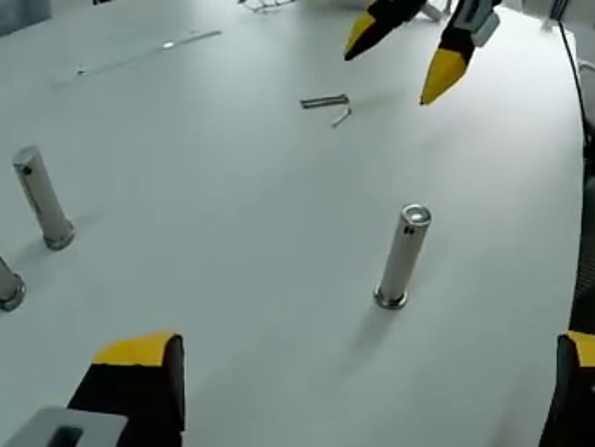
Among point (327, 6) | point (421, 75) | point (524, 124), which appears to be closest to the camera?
point (524, 124)

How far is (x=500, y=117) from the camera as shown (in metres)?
0.38

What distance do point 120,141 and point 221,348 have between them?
21.6cm

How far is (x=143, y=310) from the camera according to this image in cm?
18.3

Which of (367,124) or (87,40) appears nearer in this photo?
(367,124)

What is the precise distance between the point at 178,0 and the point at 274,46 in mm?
479

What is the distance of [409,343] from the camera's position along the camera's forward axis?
0.572 feet

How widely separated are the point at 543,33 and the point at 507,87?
35.78 inches

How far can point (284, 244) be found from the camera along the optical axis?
0.22 meters

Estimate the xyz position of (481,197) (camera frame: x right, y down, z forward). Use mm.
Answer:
(143, -18, 262)

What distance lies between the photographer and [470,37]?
0.763 feet

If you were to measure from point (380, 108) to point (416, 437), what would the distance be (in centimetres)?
31.4

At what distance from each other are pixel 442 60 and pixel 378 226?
14.2 cm

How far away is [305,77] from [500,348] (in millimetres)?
359

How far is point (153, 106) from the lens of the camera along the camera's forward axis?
1.130 ft

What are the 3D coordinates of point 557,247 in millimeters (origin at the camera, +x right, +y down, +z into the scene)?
(189, 23, 222)

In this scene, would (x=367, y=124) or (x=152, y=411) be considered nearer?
(x=152, y=411)

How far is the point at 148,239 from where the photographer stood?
21.9cm

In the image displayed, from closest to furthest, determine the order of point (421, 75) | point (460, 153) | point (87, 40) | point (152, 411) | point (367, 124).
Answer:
1. point (152, 411)
2. point (460, 153)
3. point (367, 124)
4. point (421, 75)
5. point (87, 40)

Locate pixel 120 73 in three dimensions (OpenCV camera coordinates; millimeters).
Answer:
(-238, -182, 411)

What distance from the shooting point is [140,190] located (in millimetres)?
252

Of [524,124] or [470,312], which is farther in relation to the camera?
[524,124]

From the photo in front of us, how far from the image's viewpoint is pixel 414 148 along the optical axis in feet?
1.01
